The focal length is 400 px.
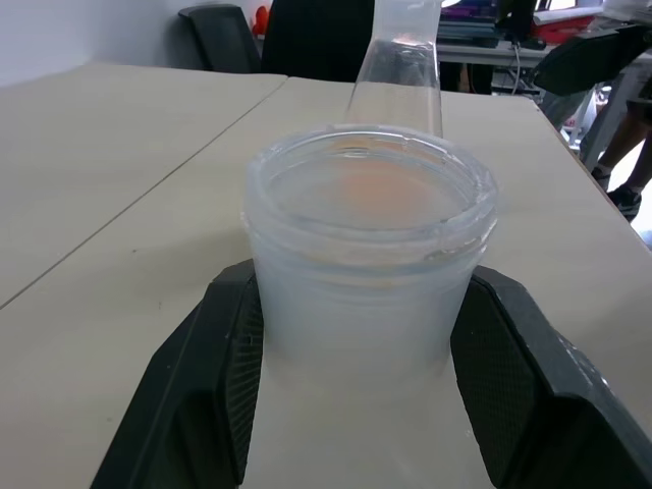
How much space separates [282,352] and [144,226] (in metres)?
0.241

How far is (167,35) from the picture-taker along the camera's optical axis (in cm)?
84.9

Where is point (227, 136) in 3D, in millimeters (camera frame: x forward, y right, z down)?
(445, -110, -122)

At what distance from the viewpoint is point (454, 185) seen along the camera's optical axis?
9.0cm

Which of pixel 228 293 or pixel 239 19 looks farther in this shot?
pixel 239 19

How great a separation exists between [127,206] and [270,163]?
26.3 cm

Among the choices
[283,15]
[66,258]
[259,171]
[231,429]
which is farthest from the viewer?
[283,15]

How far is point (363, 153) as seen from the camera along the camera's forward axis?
0.098 m

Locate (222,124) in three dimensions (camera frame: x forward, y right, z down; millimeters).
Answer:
(476, -124, -144)

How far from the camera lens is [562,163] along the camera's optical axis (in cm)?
40.1

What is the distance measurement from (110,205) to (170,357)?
0.953ft

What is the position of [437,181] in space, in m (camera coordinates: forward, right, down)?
(0.092, 0.025, -0.015)

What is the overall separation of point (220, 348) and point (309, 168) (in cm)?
4.7

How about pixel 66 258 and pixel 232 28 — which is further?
pixel 232 28

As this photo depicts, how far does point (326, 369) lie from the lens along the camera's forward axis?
80 mm

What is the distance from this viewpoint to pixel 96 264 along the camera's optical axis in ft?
0.819

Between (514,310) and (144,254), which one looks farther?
(144,254)

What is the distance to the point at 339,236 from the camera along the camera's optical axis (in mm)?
65

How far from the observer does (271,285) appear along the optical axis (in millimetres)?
74

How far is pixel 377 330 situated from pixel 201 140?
409 mm

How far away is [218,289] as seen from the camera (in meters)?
0.075

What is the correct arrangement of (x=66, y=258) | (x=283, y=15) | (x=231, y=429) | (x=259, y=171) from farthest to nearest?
(x=283, y=15) > (x=66, y=258) > (x=259, y=171) > (x=231, y=429)
